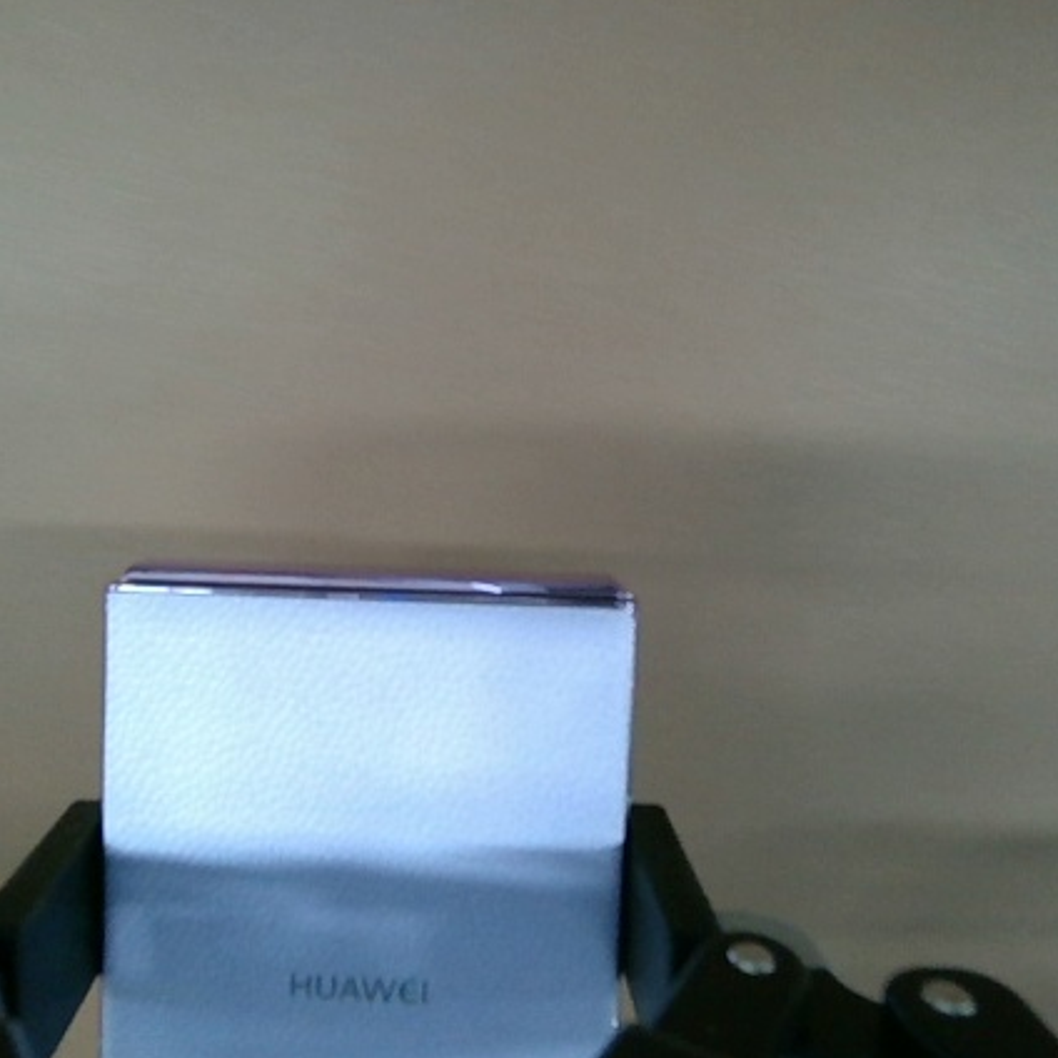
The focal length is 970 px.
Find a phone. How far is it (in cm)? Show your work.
Location: (365, 777)
Opposite edges: (105, 823), (621, 832)
Apparent size = √((621 - 105)² + (832 - 823)²) = 516 px
True size ≈ 7.3 cm
Distance from the camera = focal length · true size / apparent size = 970 · 7.3 / 516 = 13.7 cm
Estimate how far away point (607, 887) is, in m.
0.135
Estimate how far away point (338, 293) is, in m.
0.214
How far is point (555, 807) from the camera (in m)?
0.134
